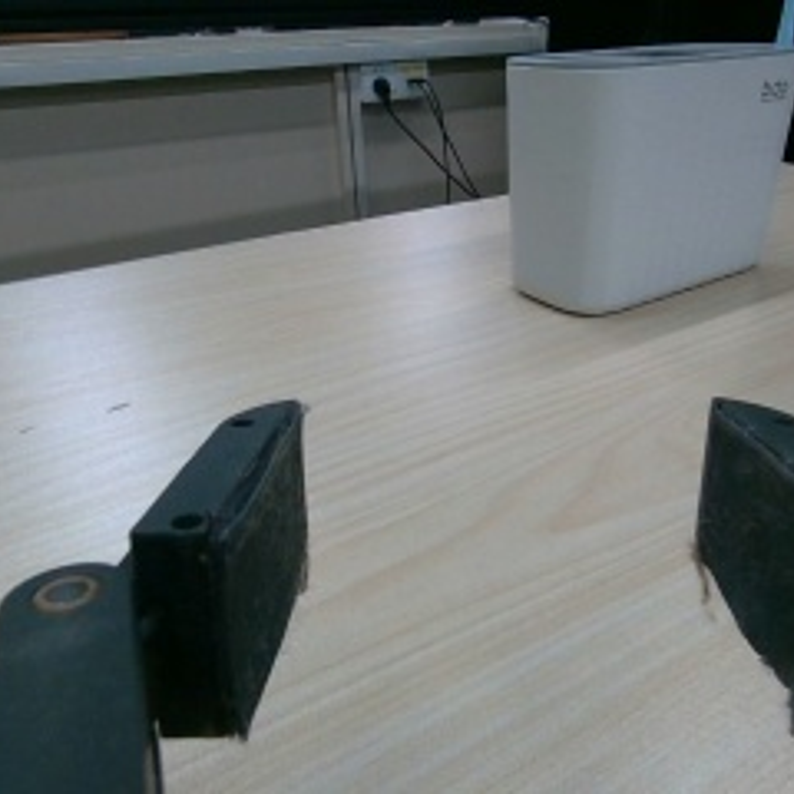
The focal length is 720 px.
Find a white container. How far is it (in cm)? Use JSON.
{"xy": [653, 173], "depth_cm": 31.7}
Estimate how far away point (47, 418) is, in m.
0.272
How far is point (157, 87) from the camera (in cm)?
138.2
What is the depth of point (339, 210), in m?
1.699
